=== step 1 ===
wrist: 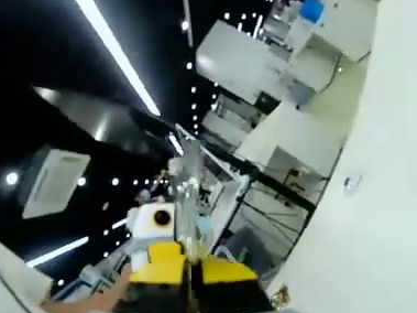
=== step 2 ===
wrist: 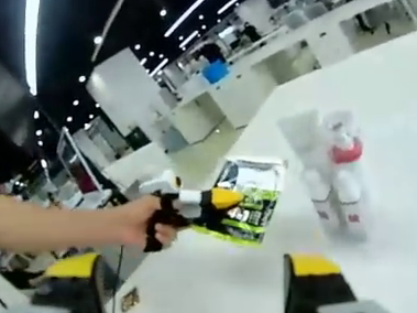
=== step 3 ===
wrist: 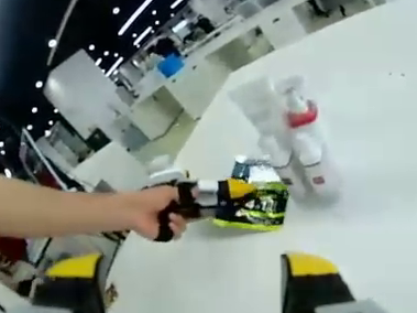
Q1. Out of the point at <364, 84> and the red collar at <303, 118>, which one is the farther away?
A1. point at <364, 84>

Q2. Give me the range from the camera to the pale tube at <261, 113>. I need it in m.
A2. 0.29

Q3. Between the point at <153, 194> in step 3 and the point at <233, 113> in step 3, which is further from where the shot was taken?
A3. point at <233, 113> in step 3

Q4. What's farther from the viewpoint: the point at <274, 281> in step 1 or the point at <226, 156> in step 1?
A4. point at <226, 156> in step 1

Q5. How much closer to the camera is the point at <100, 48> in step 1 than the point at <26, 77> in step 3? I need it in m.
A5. 0.79

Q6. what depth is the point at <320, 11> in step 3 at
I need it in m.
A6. 2.47

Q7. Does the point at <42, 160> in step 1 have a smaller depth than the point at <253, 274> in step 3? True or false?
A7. False.

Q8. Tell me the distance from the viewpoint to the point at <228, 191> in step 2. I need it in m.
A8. 0.34

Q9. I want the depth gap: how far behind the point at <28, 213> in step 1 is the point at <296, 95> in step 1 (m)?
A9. 1.90

